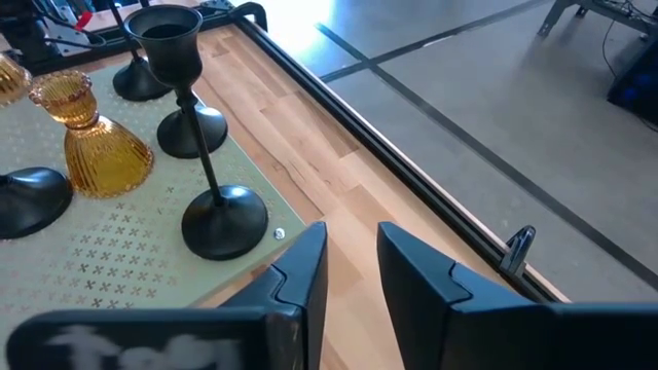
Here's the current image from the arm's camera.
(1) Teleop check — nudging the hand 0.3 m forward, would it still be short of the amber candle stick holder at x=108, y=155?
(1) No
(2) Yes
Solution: 1
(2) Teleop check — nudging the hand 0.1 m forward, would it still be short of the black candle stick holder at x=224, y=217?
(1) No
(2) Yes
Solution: 2
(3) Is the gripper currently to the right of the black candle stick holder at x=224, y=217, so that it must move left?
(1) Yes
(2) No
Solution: 1
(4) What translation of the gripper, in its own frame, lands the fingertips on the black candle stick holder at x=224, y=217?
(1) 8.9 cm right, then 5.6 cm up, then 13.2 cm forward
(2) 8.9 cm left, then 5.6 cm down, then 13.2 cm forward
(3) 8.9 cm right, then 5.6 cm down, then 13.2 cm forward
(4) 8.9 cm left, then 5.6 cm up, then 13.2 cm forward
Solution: 2
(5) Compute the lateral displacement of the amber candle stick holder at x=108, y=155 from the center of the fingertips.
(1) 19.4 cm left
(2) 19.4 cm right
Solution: 1
